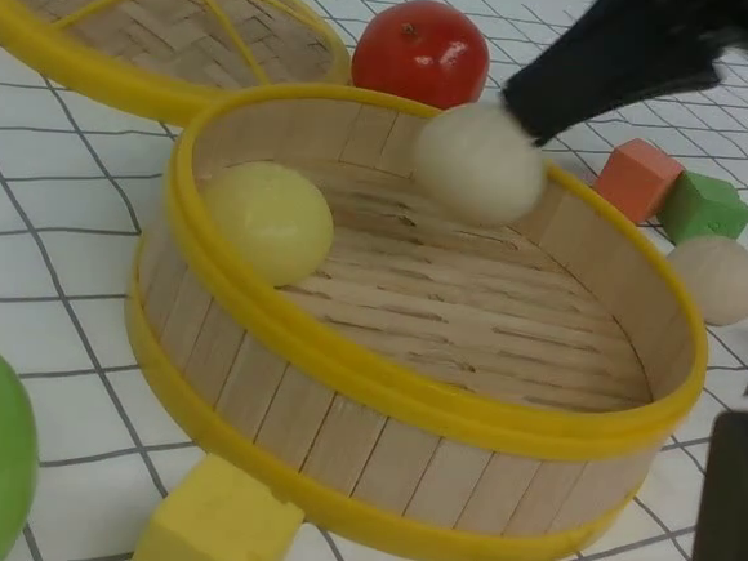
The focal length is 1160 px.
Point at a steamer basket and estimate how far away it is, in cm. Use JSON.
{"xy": [414, 422], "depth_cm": 35.9}
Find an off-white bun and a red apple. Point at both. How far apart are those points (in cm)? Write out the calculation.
Off-white bun: pixel (477, 170), depth: about 48.1 cm
Red apple: pixel (422, 54), depth: about 63.1 cm
Difference in the image plane: about 6.8 cm
Depth difference = 63.1 - 48.1 = 15.0 cm
Total distance = sqrt(difference in the image plane^2 + depth difference^2) = sqrt(6.8^2 + 15.0^2) = 16.5 cm
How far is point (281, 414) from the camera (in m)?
0.377
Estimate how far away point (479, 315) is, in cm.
47.4
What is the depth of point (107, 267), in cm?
45.8
